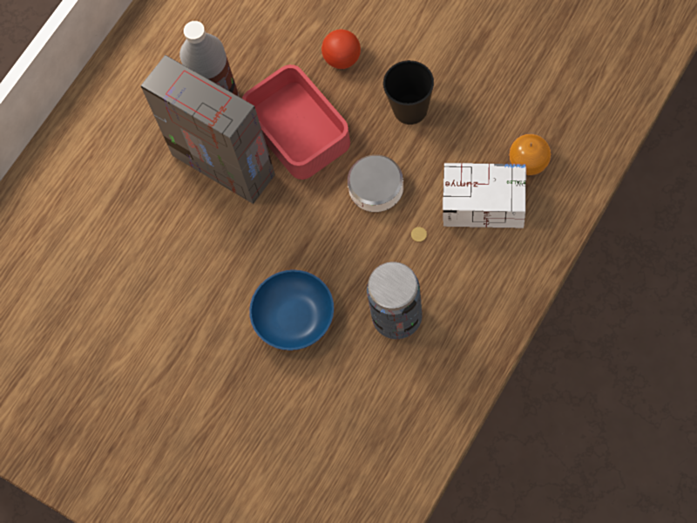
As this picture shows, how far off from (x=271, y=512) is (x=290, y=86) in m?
0.685

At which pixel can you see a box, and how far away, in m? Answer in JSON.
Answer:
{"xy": [209, 128], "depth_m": 1.916}

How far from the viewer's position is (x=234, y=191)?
6.917 feet

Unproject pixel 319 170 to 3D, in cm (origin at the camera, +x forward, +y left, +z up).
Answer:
(211.9, 4.6, 14.3)

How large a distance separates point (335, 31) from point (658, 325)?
3.163 feet

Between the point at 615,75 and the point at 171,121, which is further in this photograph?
the point at 615,75

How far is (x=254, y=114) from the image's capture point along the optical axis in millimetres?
1930

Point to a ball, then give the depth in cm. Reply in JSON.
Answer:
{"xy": [341, 49], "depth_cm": 213.1}

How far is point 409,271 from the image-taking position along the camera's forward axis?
1.900 metres

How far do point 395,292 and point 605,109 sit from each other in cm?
49.5

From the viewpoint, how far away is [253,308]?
2.013 metres

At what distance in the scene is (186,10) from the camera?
7.378 ft

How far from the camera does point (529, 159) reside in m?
2.041

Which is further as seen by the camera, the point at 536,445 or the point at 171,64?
the point at 536,445

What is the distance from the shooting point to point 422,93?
7.010 ft

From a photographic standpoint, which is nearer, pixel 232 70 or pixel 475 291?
pixel 475 291

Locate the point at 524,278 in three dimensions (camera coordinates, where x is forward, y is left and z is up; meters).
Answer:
(2.027, -0.264, -0.025)

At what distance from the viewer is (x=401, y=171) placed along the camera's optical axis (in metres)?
2.074

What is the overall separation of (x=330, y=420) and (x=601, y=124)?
24.77 inches
